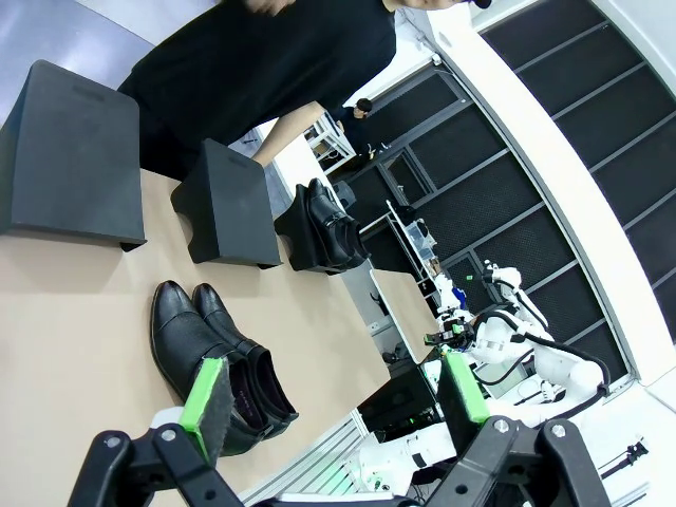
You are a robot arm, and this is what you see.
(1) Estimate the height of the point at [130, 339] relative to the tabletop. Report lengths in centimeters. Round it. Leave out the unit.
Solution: 0
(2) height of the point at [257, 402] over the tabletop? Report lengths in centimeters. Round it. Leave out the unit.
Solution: 8
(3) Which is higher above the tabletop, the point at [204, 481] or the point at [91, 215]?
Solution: point at [204, 481]
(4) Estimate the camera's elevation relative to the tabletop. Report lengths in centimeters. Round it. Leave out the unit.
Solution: 42
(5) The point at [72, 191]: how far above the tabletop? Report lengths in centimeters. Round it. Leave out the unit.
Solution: 8
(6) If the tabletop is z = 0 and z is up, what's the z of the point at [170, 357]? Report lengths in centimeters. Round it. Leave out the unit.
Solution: 3
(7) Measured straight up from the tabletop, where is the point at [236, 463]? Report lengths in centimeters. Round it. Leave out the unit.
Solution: 0
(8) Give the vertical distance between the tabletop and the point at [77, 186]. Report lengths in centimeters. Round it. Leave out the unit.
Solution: 8
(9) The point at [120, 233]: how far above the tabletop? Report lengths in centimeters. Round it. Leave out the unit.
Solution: 6
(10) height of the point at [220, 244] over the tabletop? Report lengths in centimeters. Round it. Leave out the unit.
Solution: 6
